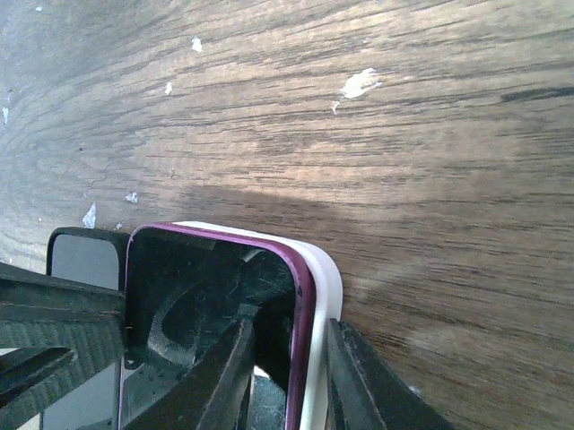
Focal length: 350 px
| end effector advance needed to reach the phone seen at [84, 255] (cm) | 7.1 |
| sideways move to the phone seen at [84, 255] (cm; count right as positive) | -9.9 |
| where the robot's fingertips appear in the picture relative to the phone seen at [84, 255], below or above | below |
